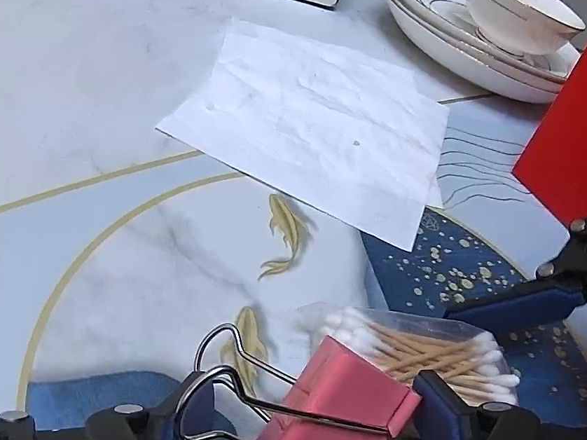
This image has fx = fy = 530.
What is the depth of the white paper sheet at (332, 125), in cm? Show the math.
Actual size ≈ 15.0 cm
Opposite edges: (213, 67), (436, 176)
Size in the image = √((436 − 213)² + (176 − 67)²) = 248 px
Distance from the camera = focal length × actual size ÷ size in the image = 530 × 15.0 ÷ 248 = 32.1 cm
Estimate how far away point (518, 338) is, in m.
0.235
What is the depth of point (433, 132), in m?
0.334
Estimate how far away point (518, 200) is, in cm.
31.6
